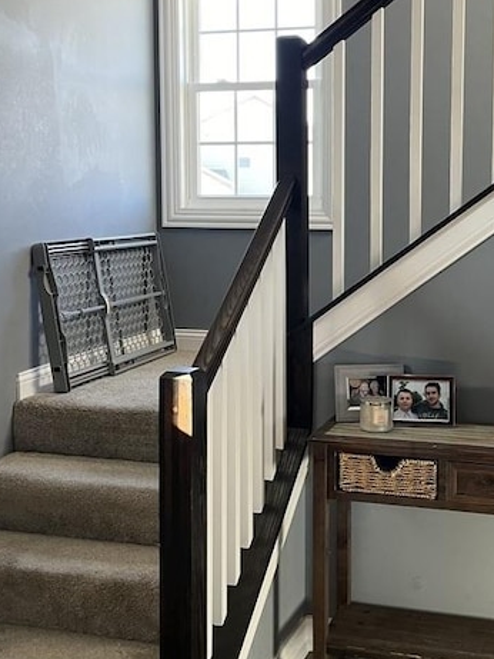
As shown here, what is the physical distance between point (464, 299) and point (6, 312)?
1653mm

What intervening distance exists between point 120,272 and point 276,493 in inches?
59.2

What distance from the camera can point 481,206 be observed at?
2.70m

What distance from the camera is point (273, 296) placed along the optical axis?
2.83m

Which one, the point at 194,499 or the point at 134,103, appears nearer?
the point at 194,499

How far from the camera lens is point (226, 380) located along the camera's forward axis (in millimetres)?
2450

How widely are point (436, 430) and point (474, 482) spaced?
0.70 feet

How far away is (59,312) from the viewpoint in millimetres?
3601

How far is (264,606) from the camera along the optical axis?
9.04 ft

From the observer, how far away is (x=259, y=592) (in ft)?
8.75

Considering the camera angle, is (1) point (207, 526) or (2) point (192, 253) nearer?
(1) point (207, 526)

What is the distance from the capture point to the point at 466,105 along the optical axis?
12.7ft

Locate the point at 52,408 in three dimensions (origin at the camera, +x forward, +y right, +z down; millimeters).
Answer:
(3428, -692, 276)

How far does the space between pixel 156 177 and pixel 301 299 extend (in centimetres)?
173

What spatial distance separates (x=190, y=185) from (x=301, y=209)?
1.63 meters

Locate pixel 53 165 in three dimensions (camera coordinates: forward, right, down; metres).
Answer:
(3.66, -0.75, -0.64)

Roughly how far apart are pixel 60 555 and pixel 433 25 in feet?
8.52

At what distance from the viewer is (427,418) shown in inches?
109

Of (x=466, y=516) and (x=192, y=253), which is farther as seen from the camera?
(x=192, y=253)

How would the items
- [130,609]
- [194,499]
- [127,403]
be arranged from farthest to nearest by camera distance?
[127,403] > [130,609] > [194,499]

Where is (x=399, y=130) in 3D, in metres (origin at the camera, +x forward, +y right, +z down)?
(3.98, 0.67, -0.87)

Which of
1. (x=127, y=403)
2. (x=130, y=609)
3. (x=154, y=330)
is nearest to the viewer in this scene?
(x=130, y=609)

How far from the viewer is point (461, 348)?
2.84 meters
